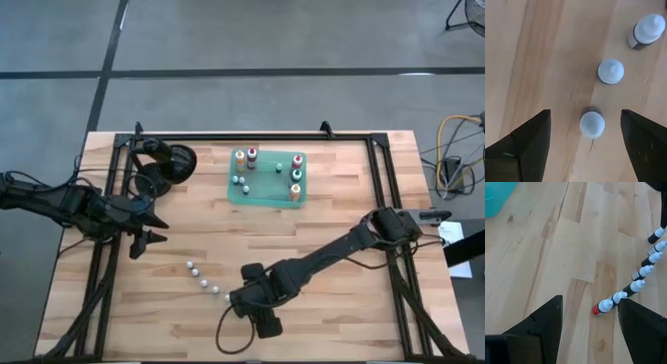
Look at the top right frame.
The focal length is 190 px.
[request] What would you say the width of the end bottle @ (591, 123) is (millimeters)?
[reply] 17 mm
[request] how far away is the end bottle @ (591, 123) from the camera in this shot
Answer in millimeters.
[reply] 125 mm
